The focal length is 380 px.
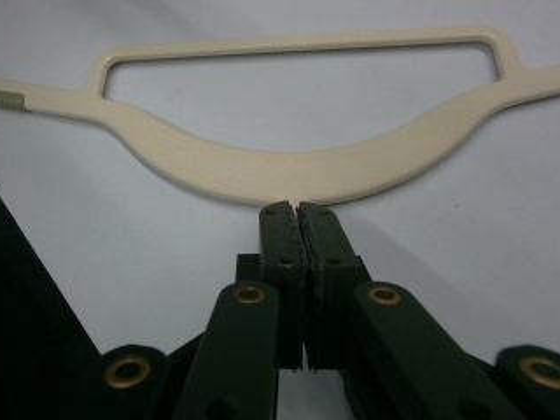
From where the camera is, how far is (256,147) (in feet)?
0.42

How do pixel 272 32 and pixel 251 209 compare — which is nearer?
pixel 251 209

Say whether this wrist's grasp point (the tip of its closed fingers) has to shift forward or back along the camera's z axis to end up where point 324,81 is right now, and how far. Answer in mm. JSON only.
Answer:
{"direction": "forward", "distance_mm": 25}

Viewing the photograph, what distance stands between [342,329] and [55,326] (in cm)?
9.5

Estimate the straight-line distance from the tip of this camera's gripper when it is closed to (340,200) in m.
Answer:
0.02

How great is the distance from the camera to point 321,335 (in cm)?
7.4

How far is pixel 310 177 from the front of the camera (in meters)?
0.12

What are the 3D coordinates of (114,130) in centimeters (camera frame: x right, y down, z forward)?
(-5.8, -2.8, 13.1)

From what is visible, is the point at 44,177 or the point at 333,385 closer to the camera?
the point at 333,385

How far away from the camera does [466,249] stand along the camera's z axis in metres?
0.11

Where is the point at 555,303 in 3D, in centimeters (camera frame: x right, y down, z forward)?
(7.1, 2.4, 10.2)

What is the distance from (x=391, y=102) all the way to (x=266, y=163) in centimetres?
4.9

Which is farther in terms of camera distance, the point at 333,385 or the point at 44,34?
the point at 44,34

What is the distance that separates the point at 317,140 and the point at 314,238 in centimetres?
5.5

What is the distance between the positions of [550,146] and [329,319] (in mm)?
98

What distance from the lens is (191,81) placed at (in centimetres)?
14.2

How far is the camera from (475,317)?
101 mm

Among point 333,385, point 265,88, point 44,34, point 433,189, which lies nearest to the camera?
point 333,385

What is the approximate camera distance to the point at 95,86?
0.14 meters

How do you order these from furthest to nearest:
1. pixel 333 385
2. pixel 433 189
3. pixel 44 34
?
pixel 44 34 → pixel 433 189 → pixel 333 385

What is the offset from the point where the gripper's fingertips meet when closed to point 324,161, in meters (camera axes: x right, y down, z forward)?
(0.011, -0.022, 0.008)

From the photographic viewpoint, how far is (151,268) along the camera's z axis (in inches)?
4.43

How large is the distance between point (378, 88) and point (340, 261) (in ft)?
0.28

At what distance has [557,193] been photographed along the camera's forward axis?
115 millimetres

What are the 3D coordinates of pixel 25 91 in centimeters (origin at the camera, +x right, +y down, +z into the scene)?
(-9.6, -4.4, 13.7)

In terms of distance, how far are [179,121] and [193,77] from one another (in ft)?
0.07

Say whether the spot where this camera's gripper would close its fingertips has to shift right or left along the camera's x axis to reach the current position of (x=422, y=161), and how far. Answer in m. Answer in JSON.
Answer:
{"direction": "right", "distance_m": 0.040}
